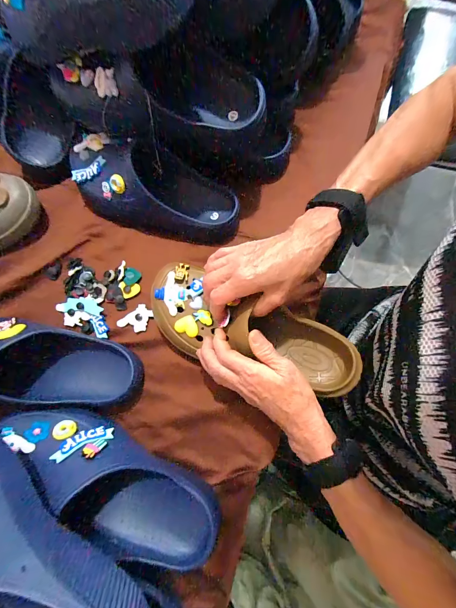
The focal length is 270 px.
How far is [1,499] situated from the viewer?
0.810 feet

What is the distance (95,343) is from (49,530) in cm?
20.0

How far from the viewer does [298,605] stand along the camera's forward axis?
0.601m

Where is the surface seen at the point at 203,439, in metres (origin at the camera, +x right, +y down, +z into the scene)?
(-0.031, 0.190, 0.356)

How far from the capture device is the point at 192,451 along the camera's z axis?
13.82 inches

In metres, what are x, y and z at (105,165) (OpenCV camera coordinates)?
(-0.174, -0.196, 0.430)

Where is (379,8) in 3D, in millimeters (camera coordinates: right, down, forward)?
(310, -585, 580)

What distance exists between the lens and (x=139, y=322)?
414 mm

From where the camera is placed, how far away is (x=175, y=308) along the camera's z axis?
36.3 cm

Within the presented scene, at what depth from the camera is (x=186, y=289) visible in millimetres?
366

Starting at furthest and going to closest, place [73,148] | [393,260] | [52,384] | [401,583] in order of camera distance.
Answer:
[393,260] > [73,148] > [52,384] > [401,583]

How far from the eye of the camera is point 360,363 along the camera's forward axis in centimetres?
33.2

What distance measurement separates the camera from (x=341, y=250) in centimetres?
30.6

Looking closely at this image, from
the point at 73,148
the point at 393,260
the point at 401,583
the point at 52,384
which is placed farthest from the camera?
the point at 393,260

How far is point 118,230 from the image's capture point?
470mm

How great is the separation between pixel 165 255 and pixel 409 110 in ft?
1.162

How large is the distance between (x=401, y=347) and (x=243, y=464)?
247mm

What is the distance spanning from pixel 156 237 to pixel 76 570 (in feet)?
1.348

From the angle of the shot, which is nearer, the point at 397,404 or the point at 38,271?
the point at 397,404

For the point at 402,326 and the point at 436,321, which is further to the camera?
the point at 402,326

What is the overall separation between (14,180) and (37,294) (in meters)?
0.170

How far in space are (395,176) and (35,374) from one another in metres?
0.468

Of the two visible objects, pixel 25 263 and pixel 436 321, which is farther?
pixel 25 263
